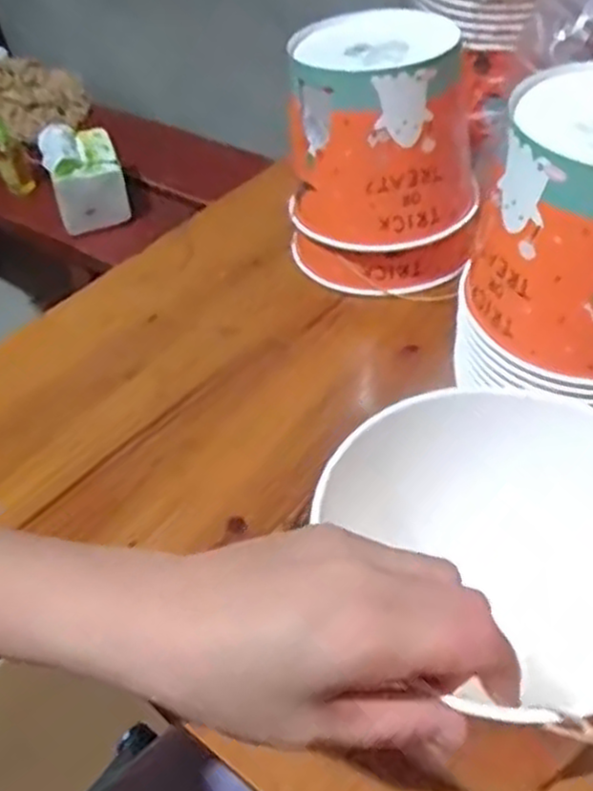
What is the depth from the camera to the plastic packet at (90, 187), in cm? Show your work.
Edge pixels: (60, 123), (96, 231)
Real span parallel to the image plane ~ 16.5 cm
Span in the image = sqrt((96 - 60)**2 + (231 - 123)**2) = 114 px
Focal length ~ 760 px
Distance from the camera = focal length * real span / span in the image = 760 * 16.5 / 114 = 110.0 cm
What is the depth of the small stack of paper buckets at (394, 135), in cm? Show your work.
Edge pixels: (381, 8), (384, 296)
Real span parallel to the image plane ~ 23.6 cm
Span in the image = sqrt((384 - 381)**2 + (296 - 8)**2) = 288 px
Distance from the camera = focal length * real span / span in the image = 760 * 23.6 / 288 = 62.3 cm
